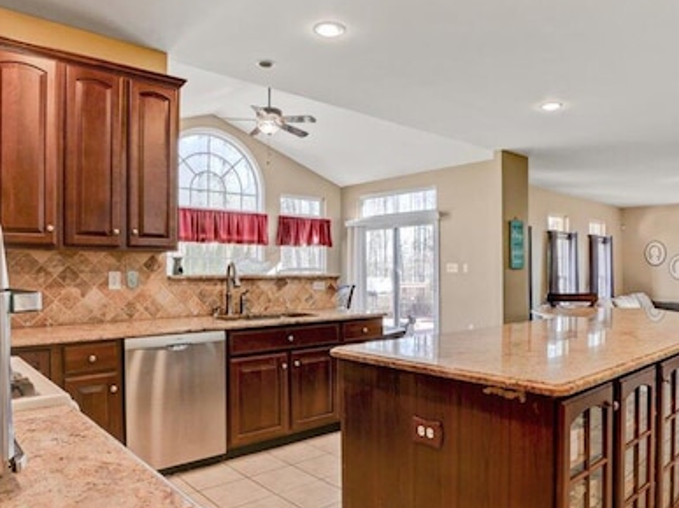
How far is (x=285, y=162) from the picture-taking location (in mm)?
8432

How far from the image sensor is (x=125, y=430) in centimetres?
301

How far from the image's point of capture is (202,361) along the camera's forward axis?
324 centimetres

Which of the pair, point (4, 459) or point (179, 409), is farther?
point (179, 409)

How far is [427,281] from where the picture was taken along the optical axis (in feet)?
24.8

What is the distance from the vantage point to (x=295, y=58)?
11.6 feet

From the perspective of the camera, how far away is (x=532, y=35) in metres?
3.05

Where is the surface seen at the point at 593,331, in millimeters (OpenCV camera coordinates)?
(1308, 401, 2623)

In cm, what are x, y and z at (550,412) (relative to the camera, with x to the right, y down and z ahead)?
(61, 46, 149)

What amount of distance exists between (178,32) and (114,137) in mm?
710

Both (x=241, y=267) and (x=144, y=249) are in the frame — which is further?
(x=241, y=267)

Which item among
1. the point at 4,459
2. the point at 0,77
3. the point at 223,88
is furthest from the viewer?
the point at 223,88

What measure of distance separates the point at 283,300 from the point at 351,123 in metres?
3.26

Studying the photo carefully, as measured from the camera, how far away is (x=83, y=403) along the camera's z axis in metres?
2.84

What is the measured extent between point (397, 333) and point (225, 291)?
2331mm

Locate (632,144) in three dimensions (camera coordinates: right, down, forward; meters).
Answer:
(3.16, -1.18, 5.51)

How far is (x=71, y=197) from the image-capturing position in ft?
10.1

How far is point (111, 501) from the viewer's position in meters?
0.88

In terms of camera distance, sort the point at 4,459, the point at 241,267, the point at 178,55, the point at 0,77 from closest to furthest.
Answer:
1. the point at 4,459
2. the point at 0,77
3. the point at 178,55
4. the point at 241,267

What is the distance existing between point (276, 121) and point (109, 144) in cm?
174

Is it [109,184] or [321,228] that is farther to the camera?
[321,228]

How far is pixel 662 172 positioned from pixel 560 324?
5328 mm

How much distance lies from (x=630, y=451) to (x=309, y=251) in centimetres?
700
